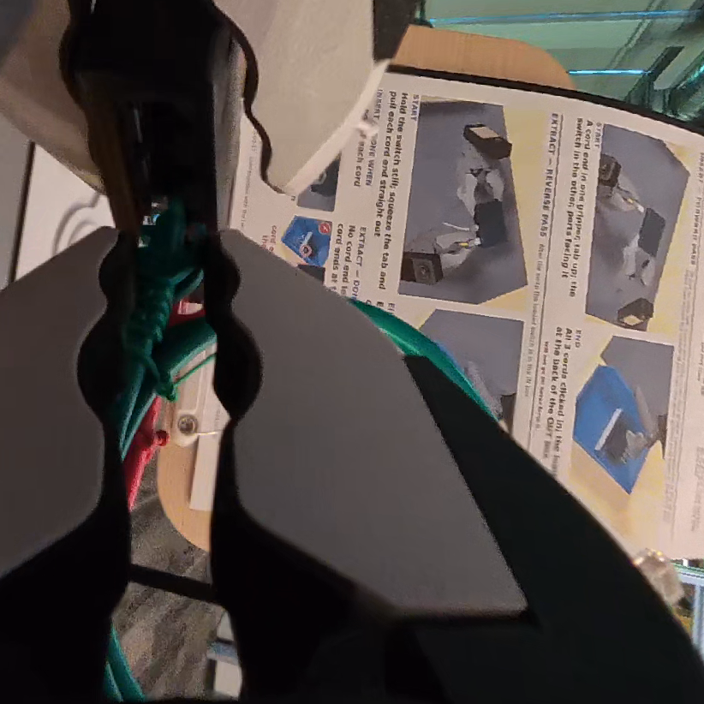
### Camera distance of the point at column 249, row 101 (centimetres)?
12.8 cm, roughly.

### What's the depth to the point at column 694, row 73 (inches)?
Its depth is about 218.9 in.

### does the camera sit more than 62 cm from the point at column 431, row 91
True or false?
false

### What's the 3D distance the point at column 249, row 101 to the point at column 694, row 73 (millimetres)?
Close to 6253 mm.

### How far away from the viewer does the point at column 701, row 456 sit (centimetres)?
55.2 cm from the camera.

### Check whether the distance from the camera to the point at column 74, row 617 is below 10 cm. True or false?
true

